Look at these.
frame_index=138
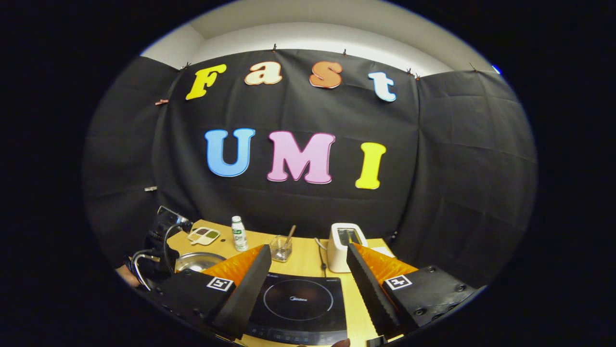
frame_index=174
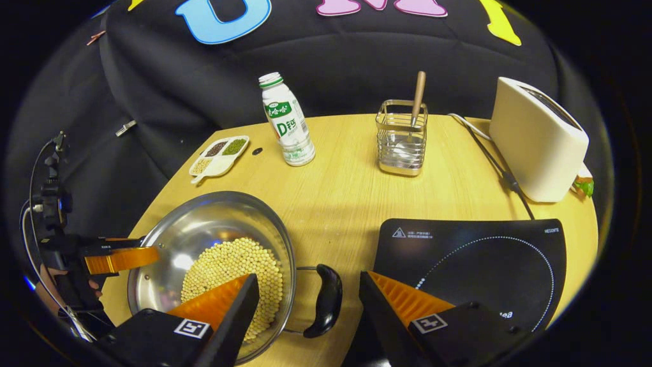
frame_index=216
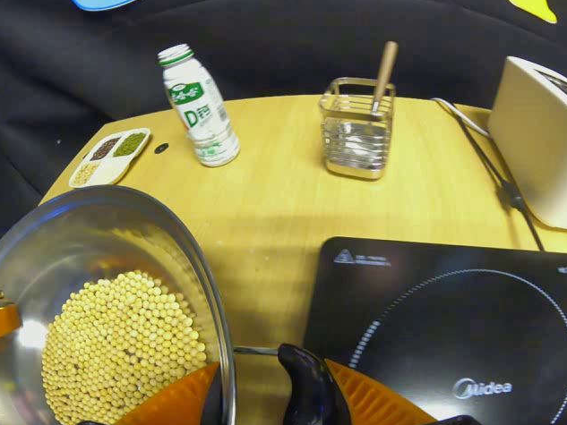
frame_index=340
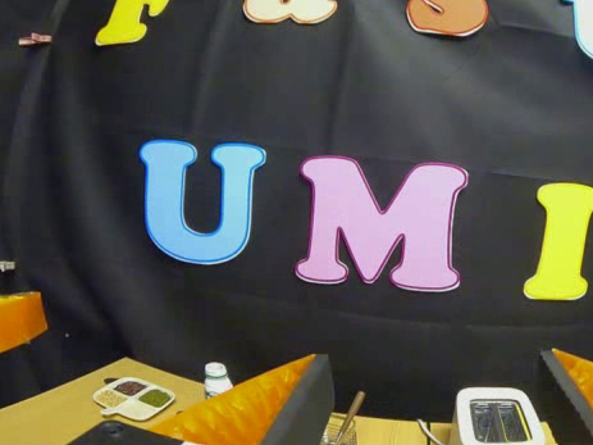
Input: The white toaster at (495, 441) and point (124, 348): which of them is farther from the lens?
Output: Point (124, 348).
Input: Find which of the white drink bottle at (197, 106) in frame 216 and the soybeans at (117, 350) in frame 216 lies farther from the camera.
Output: The white drink bottle.
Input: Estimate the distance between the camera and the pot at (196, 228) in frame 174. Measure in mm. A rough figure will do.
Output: 263 mm.
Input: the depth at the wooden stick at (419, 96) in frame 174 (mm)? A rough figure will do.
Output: 300 mm.
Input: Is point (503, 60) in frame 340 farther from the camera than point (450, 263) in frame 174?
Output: Yes.
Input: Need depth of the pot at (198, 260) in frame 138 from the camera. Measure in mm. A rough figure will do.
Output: 403 mm.
